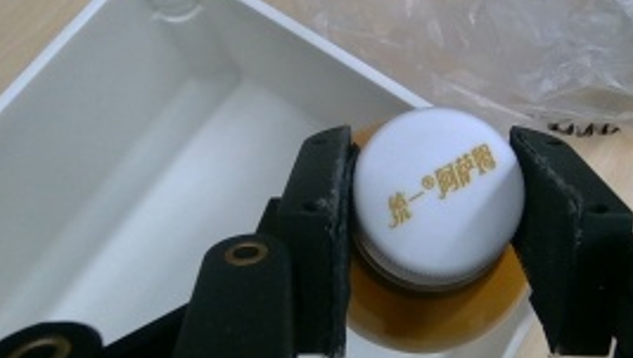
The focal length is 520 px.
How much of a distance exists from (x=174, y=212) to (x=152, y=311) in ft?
0.151

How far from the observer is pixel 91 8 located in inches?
7.94

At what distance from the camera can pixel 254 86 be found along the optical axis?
270 millimetres

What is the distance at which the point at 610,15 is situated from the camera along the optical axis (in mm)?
191

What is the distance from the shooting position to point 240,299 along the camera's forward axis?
0.064 m

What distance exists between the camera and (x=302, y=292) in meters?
0.079

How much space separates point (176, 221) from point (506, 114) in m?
0.163

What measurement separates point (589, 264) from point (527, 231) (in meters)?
0.018

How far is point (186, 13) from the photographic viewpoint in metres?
0.223

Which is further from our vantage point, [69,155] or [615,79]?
[69,155]

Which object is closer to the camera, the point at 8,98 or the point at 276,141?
the point at 8,98

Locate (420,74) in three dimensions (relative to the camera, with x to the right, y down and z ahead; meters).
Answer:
(0.046, -0.045, 0.218)

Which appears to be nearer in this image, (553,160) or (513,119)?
(553,160)

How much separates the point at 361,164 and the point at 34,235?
20.4 centimetres

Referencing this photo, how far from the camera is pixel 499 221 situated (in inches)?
3.47

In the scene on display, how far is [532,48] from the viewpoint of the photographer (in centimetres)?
19.1

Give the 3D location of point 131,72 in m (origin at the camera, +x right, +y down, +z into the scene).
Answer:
(-0.081, -0.048, 0.237)

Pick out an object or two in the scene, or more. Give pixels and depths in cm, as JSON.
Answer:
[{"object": "orange bottle", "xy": [437, 197], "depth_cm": 8.9}]
